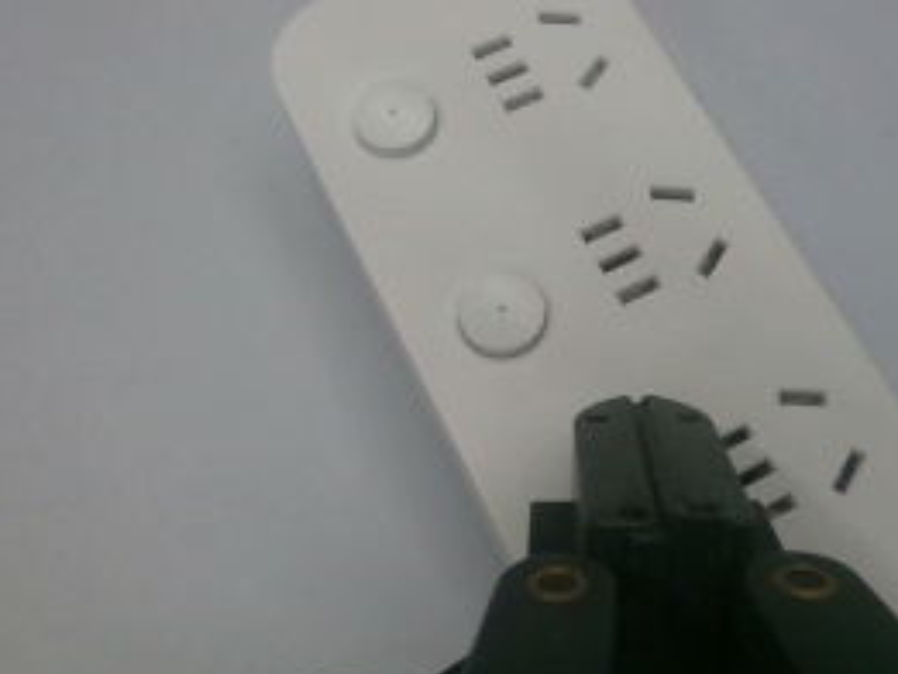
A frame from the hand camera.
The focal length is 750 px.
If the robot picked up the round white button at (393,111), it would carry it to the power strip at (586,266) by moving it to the right in the frame.
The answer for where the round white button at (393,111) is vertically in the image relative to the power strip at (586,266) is up.
